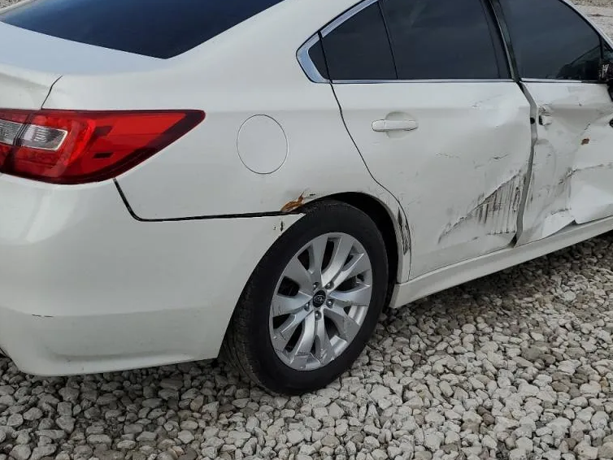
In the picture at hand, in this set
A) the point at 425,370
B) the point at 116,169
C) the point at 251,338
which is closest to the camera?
the point at 116,169

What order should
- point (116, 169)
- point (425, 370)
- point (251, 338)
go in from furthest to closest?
point (425, 370), point (251, 338), point (116, 169)

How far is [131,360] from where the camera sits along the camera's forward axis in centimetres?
261

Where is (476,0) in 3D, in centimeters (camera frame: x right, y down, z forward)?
(77, -104, 357)

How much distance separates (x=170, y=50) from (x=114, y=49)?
7.7 inches

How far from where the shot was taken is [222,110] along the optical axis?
2528 mm

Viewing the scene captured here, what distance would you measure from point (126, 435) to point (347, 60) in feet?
5.11

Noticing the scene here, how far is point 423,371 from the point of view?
11.2 feet

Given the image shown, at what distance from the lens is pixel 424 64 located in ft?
10.6

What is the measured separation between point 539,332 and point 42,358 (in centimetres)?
233

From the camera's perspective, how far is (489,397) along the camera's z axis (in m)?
3.27

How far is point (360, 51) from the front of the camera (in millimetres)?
3013

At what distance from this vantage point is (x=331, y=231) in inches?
112

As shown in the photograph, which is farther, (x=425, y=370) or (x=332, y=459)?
(x=425, y=370)

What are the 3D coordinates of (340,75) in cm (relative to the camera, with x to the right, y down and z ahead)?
(12, -57, 291)

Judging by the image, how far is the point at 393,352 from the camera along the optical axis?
357cm

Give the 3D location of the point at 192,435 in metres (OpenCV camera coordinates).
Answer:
(-0.40, 0.72, 2.93)

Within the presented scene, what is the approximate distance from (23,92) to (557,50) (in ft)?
8.54

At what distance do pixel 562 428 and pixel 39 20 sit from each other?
101 inches

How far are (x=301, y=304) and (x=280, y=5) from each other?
1.09 m

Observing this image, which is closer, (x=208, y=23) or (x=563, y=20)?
(x=208, y=23)

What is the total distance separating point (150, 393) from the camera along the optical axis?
10.3 feet

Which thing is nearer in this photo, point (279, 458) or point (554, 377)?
point (279, 458)
